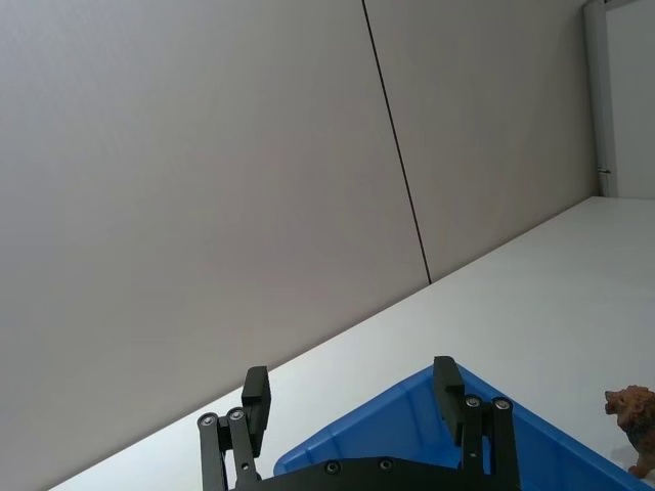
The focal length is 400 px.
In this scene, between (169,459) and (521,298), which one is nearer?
(169,459)

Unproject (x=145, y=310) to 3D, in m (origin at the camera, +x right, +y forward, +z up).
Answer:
(-0.215, 0.471, -0.083)

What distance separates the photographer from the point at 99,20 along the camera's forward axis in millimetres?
415

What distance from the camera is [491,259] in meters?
0.67

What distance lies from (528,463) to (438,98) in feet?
1.61

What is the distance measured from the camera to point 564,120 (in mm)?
723

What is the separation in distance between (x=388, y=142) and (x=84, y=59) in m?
0.38

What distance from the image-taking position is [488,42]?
62.6cm

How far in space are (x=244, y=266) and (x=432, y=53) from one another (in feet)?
1.34

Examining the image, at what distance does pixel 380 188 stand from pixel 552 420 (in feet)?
1.17

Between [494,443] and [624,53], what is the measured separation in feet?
2.52

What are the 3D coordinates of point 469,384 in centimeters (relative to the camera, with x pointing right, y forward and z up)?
(11.5, 32.9, -11.9)

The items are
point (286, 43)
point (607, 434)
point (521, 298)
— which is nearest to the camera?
point (607, 434)

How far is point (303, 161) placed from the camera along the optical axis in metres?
0.54

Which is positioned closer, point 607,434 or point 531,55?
point 607,434

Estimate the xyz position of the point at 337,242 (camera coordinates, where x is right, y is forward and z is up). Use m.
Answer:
(0.011, 0.575, -0.005)

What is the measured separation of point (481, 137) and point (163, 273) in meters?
0.52

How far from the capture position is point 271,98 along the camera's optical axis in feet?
1.66

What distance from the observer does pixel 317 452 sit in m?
0.31

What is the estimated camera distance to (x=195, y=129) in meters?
0.47

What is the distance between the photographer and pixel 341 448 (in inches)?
12.66

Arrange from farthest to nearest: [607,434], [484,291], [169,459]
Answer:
[484,291]
[169,459]
[607,434]

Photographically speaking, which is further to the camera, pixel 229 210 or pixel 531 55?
pixel 531 55
